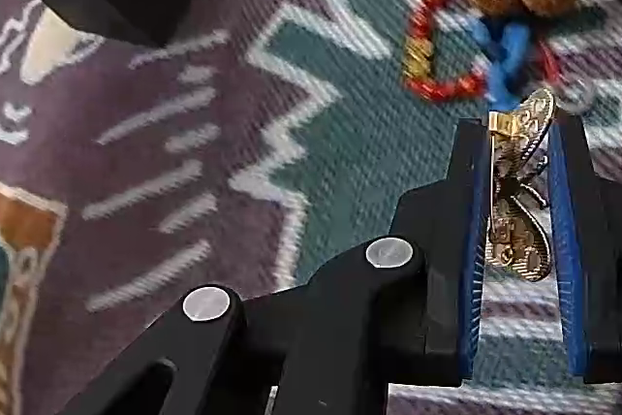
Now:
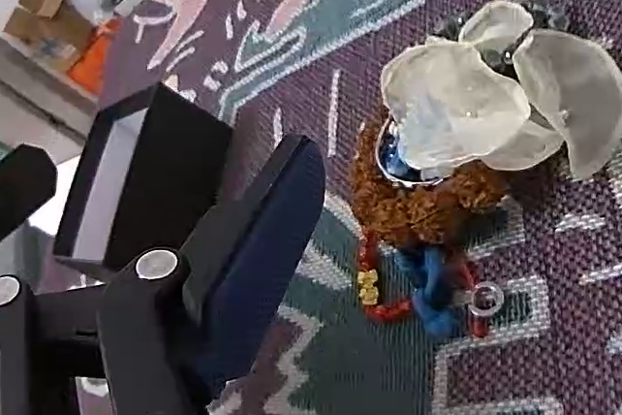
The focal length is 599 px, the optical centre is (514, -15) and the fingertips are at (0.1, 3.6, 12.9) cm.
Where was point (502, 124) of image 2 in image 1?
out of view
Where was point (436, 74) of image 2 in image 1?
out of view
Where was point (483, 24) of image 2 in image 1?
out of view
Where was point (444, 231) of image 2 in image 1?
out of view
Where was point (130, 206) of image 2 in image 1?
out of view
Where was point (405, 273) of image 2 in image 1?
[479, 45]
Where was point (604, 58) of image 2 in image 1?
out of view
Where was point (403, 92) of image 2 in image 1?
out of view
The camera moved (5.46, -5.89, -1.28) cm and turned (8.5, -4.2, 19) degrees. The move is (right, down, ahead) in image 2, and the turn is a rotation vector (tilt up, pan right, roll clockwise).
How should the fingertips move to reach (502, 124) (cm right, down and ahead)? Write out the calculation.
In image 1: out of view, so can't triangulate
Depth ≈ 19.0 cm
Right of the camera = (x - centre x) * depth / focal length = (502 - 514) * 19.0 / 599 = -0.4 cm
Down from the camera = (y - centre y) * depth / focal length = (124 - (-15)) * 19.0 / 599 = 4.4 cm
From the fingertips = (right, down, depth) - fingertips = (-0.4, 4.4, 19.0) - (0.1, 3.6, 12.9) = (-0.5, 0.8, 6.1) cm
If I closed now, would that point be between the fingertips? no
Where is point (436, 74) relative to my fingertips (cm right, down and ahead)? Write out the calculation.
In image 1: out of view, so can't triangulate
Depth ≈ 20.4 cm
Right of the camera = (x - centre x) * depth / focal length = (436 - 514) * 20.4 / 599 = -2.7 cm
Down from the camera = (y - centre y) * depth / focal length = (74 - (-15)) * 20.4 / 599 = 3.0 cm
From the fingertips = (right, down, depth) - fingertips = (-2.7, 3.0, 20.4) - (0.1, 3.6, 12.9) = (-2.8, -0.6, 7.5) cm
If I closed now, would that point be between the fingertips? no
